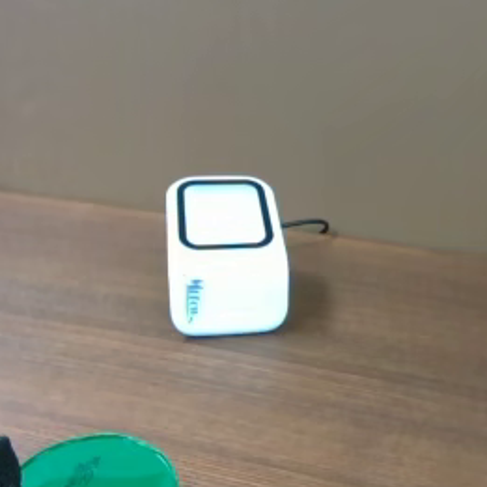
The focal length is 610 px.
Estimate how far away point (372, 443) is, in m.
0.367
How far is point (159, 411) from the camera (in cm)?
38.1
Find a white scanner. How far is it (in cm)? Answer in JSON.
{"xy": [228, 254], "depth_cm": 44.8}
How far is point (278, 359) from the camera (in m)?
0.439
